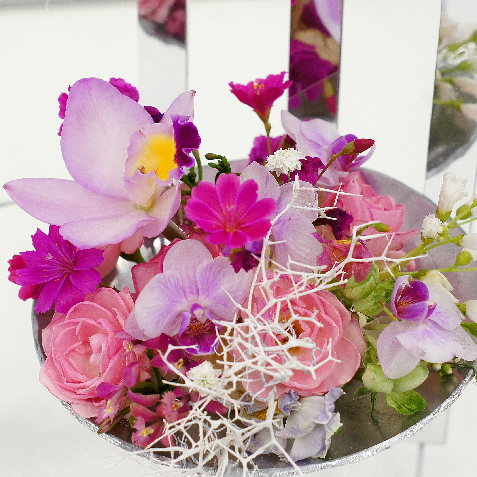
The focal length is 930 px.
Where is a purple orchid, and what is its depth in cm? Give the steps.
Location: (113, 168)
Endpoints: (60, 233), (187, 92)
Size in pixels = √((187 − 60)² + (233 − 92)²) = 190 px
Physical size ≈ 10.4 cm
Distance from the camera = focal length × physical size / size in pixels = 930 × 10.4 / 190 = 50.9 cm
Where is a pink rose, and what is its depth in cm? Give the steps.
Location: (87, 351)
Endpoints: (67, 401), (111, 289)
Size in pixels = √((111 − 67)² + (401 − 289)²) = 120 px
Physical size ≈ 6.5 cm
Distance from the camera = focal length × physical size / size in pixels = 930 × 6.5 / 120 = 50.4 cm
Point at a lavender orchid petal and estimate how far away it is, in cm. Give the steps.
Location: (62, 200)
Endpoints: (4, 188), (131, 211)
Size in pixels = √((131 − 4)² + (211 − 188)²) = 129 px
Physical size ≈ 7.1 cm
Distance from the camera = focal length × physical size / size in pixels = 930 × 7.1 / 129 = 51.2 cm
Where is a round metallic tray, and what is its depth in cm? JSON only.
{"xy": [354, 410], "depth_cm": 52.6}
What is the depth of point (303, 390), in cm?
48.2
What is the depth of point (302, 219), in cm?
48.9
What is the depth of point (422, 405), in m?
0.503
